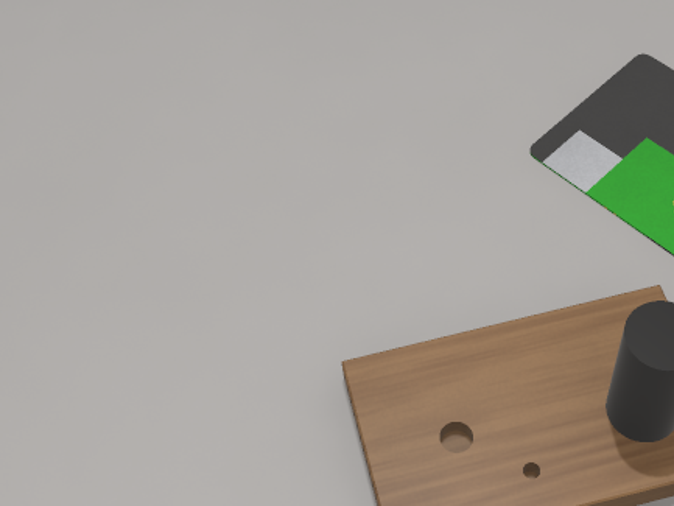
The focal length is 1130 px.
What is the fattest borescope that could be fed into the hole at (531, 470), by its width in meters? 0.004
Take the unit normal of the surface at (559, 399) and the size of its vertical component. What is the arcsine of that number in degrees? 90
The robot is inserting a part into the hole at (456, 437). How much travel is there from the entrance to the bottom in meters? 0.005
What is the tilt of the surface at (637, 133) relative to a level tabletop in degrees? 0
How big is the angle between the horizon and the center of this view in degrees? 56
